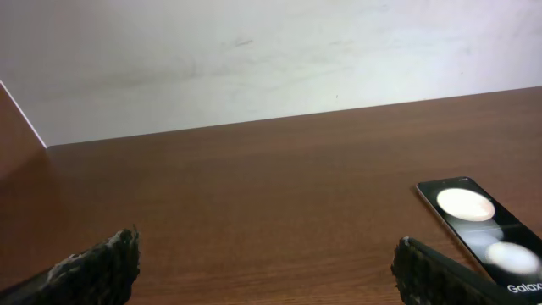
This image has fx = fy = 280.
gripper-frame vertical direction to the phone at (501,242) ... down
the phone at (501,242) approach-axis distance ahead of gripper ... 14 centimeters
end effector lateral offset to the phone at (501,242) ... right 23 centimeters
